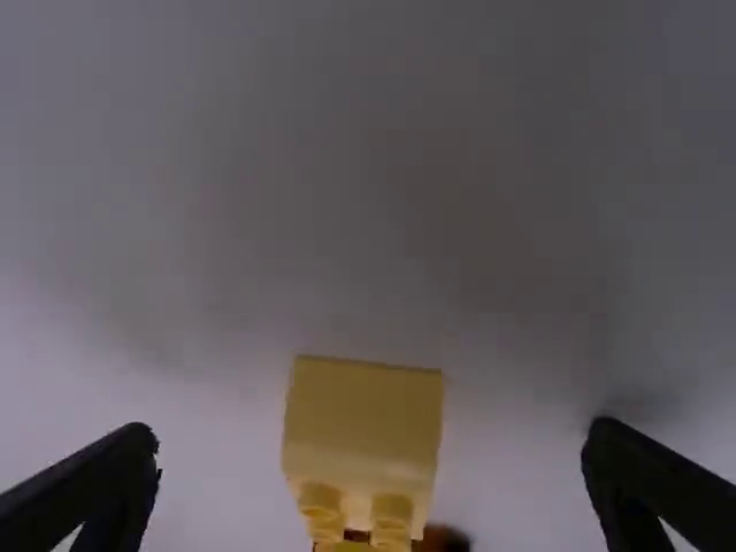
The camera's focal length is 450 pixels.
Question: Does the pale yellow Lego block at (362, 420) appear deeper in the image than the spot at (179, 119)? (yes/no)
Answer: Yes.

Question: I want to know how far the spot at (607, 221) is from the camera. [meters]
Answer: 0.063 m.

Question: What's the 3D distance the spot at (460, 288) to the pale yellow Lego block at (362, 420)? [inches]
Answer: 1.4 in.

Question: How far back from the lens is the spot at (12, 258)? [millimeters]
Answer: 89 mm.

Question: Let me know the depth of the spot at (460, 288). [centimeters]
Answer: 7.6 cm.

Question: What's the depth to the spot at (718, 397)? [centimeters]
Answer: 8.6 cm.

